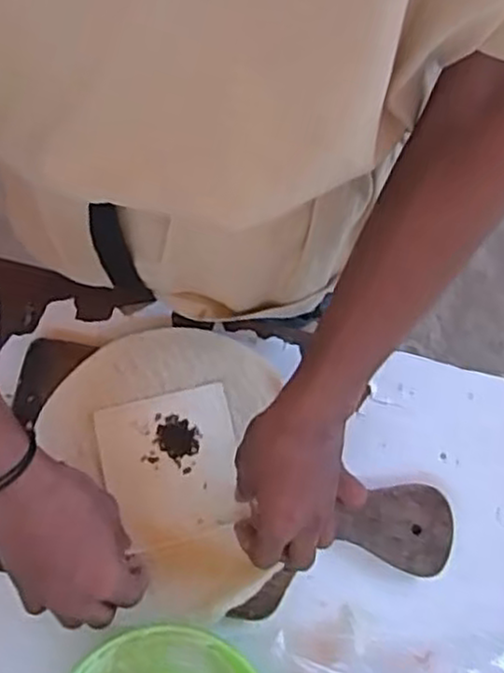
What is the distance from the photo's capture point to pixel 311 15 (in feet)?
0.814

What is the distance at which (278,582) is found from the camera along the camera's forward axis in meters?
0.568

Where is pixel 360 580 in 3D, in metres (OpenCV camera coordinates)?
(0.083, 0.177, 0.588)

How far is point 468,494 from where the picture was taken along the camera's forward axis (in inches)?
23.75

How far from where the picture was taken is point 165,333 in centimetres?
58.9

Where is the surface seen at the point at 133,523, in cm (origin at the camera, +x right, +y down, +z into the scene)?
(-8.7, 13.0, 56.0)

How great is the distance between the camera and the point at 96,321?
58.9cm

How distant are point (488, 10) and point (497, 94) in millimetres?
58

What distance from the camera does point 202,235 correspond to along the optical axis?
419 mm

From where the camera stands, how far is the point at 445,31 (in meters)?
0.299

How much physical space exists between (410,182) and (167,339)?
269 millimetres

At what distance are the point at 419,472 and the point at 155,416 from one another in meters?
0.217

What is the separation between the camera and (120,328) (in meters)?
0.589

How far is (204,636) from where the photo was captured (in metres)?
0.525

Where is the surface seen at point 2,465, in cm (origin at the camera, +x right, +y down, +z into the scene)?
(-14.4, 6.9, 43.4)
